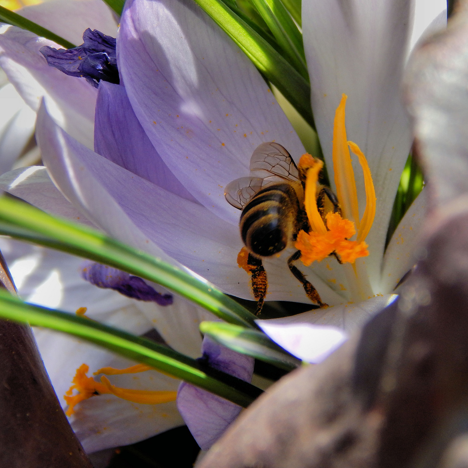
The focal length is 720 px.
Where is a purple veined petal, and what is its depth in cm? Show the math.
Pixel: (161, 218)
Edge pixels: (36, 135), (336, 303)
Apparent size = √((336 − 36)² + (303 − 135)²) = 344 px
Actual size ≈ 2.7 cm
Distance from the camera = focal length × actual size ÷ apparent size = 720 × 2.7 ÷ 344 = 5.7 cm
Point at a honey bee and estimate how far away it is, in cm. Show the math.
Pixel: (274, 213)
Edge pixels: (259, 311), (272, 142)
Apparent size = √((272 − 259)² + (311 − 142)²) = 169 px
Actual size ≈ 1.5 cm
Distance from the camera = focal length × actual size ÷ apparent size = 720 × 1.5 ÷ 169 = 6.4 cm
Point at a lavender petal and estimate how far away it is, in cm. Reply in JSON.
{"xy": [209, 404], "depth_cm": 5.0}
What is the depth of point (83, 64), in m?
0.059
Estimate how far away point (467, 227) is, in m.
0.033
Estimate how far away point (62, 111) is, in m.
0.065
